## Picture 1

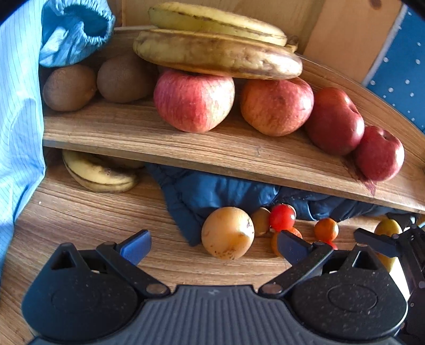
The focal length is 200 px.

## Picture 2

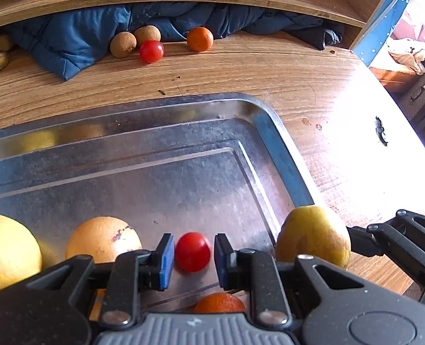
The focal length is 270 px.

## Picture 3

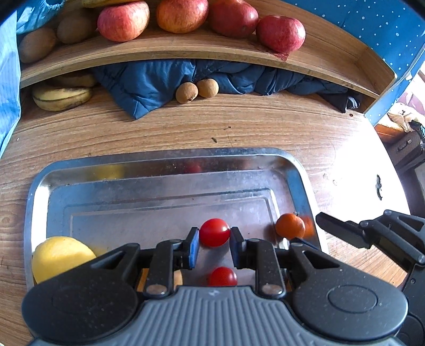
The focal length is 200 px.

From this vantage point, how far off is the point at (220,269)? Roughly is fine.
15 centimeters
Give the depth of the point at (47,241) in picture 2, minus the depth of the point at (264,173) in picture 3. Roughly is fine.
-6 centimeters
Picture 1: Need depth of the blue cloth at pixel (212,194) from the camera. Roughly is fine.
17 centimeters
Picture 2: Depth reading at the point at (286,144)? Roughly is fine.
23 centimeters
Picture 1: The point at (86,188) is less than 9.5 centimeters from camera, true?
no
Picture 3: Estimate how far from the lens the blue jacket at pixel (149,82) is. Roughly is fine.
20 centimeters
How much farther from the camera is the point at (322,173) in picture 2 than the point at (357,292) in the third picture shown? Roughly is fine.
20 centimeters
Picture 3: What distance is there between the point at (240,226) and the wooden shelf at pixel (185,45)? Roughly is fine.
21 centimeters
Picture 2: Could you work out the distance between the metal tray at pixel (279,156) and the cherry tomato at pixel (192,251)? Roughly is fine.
12 centimeters
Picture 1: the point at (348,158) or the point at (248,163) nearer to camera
the point at (248,163)
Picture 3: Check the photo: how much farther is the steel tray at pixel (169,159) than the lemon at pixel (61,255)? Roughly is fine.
9 centimeters
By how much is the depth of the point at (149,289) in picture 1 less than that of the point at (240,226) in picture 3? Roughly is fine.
13 centimeters
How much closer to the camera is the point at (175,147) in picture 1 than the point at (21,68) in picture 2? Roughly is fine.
6 centimeters
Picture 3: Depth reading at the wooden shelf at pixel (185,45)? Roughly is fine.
19 centimeters
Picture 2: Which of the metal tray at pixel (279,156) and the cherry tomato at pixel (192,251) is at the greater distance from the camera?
the metal tray
